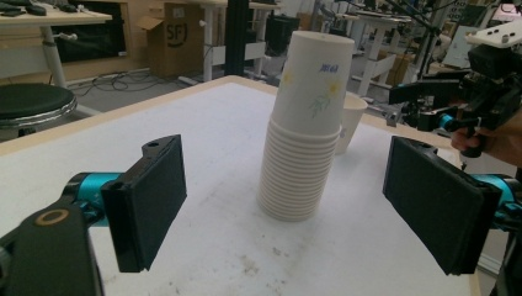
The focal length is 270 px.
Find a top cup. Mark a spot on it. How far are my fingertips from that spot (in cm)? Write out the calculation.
Where the fingertips would meet: at (283, 165), depth ≈ 11.4 cm
Top cup: at (307, 111), depth ≈ 22.9 cm
Ahead = object depth - fingertip depth = 22.9 - 11.4 = 11.5 cm
Right of the fingertips ≈ 3.0 cm
Down from the fingertips ≈ -3.8 cm
Total distance = sqrt(ahead^2 + right^2 + down^2) = sqrt(11.5^2 + 3.0^2 + (-3.8)^2) = 12.5 cm
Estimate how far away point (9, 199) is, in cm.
26.9
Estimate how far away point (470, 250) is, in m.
0.067
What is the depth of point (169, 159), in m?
0.088
